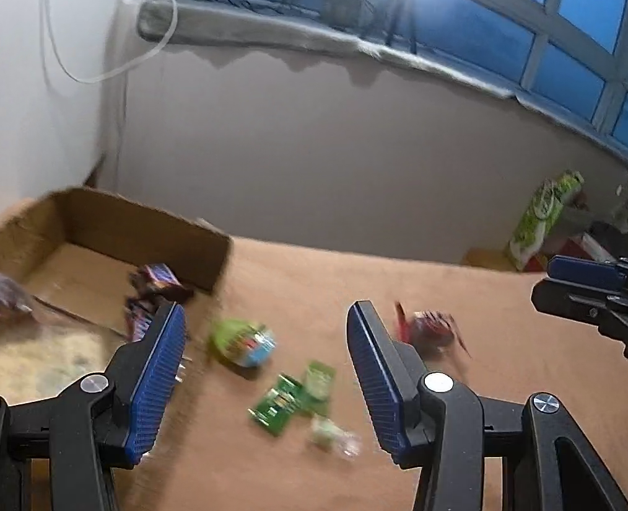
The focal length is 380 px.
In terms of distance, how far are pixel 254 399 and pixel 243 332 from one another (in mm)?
51

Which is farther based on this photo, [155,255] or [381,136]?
[381,136]

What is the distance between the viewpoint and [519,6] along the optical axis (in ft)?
4.18

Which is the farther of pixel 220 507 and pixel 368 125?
pixel 368 125

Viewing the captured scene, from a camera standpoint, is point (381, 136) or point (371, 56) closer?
point (371, 56)

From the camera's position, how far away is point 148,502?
17.2 centimetres

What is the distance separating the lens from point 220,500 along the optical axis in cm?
18.9

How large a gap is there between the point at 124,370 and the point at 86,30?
1.919ft

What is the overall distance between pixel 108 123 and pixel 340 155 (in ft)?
1.60

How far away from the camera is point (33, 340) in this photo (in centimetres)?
17.0

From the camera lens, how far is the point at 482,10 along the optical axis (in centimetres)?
128.7

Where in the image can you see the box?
(150,230)

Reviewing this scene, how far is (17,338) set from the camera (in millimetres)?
165

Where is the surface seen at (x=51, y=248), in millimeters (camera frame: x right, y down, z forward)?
(-227, 0, 276)

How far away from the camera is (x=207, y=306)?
0.996 ft

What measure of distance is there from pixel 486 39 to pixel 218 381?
173.3cm

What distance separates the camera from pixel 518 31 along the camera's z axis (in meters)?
1.36

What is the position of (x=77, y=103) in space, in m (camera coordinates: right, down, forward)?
(-0.368, -0.232, 0.479)
